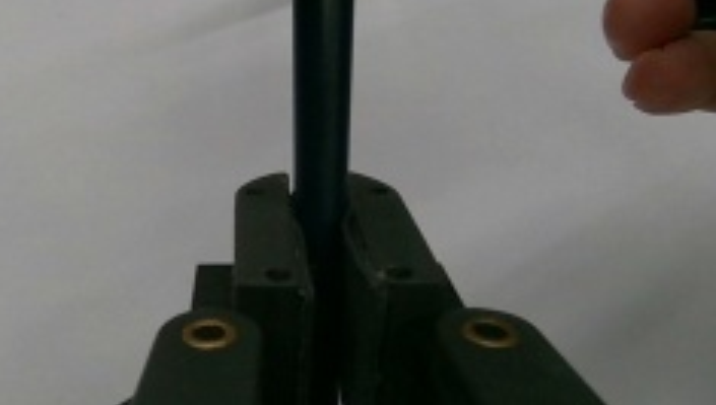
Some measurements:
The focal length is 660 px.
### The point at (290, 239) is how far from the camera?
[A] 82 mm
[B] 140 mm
[A] 82 mm

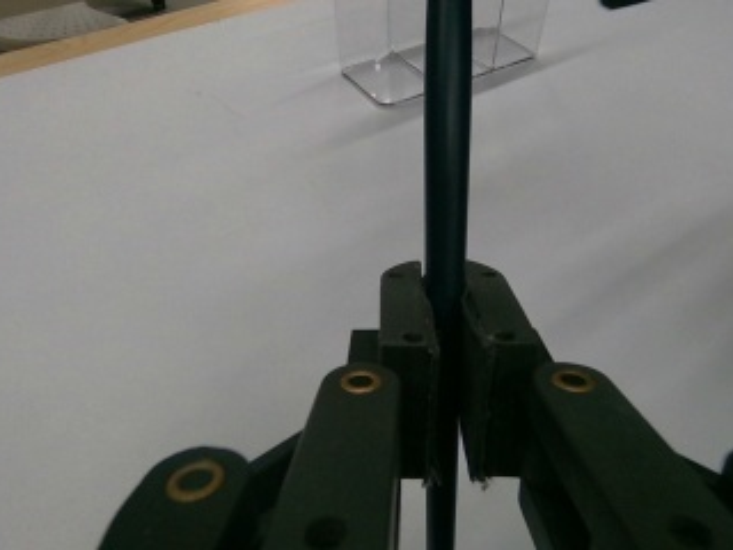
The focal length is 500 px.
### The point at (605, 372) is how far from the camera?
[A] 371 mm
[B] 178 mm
[B] 178 mm

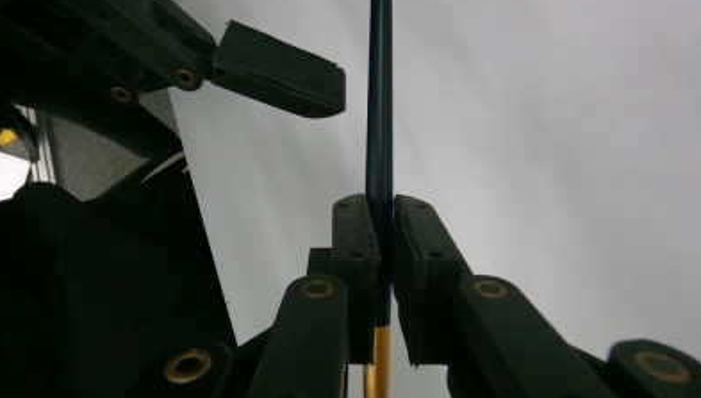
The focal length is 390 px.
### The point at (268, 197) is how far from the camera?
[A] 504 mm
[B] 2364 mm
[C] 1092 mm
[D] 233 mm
[D] 233 mm

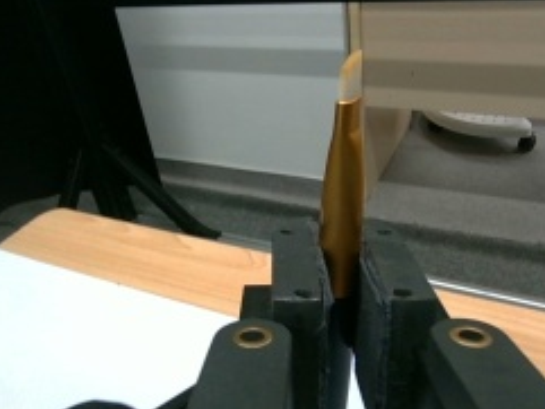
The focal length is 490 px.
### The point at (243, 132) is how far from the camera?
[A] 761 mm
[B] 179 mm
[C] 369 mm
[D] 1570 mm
[D] 1570 mm

